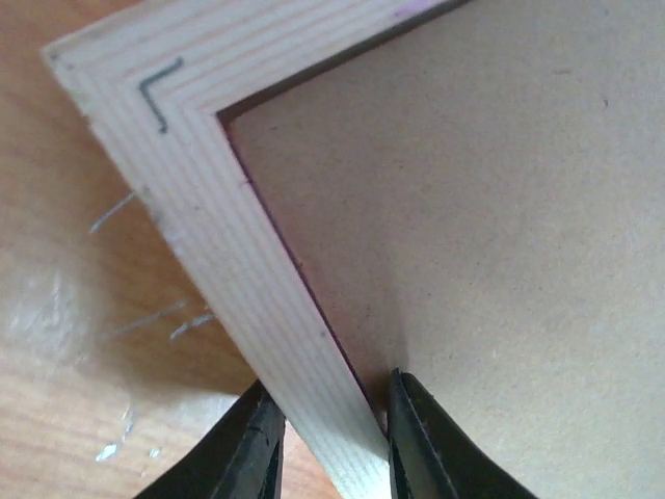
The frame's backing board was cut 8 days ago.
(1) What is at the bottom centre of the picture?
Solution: Two dark gripper fingers are at the bottom centre.
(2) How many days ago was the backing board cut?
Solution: 8 days
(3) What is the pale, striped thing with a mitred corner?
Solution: a wooden frame
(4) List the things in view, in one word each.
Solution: frame, board, staple, gripper, table
(5) Does the bent metal staple at pixel x=142, y=85 fall at a range of less than 0.03 metres from the camera? (Y/N)
Solution: N
(6) Could you estimate how far the surface at x=283, y=46 is from the camera?
Solution: Roughly 0.065 metres
